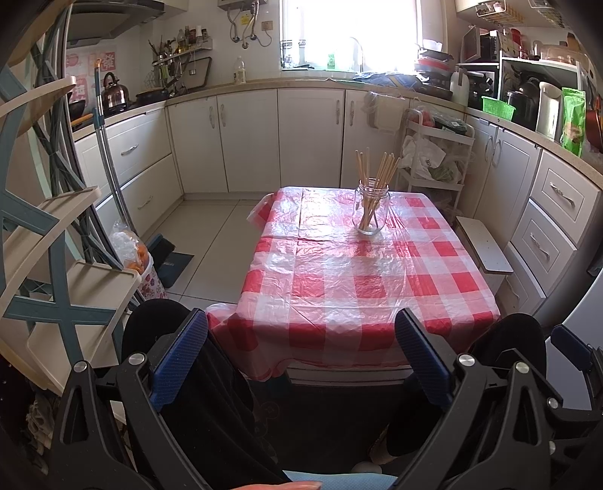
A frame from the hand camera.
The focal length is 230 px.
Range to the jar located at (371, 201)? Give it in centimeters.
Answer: 49.3 cm
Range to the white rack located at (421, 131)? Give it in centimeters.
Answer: 89.1 cm
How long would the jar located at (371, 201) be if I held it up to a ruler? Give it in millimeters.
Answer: 133 mm
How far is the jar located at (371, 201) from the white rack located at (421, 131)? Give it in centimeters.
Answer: 72.3 cm
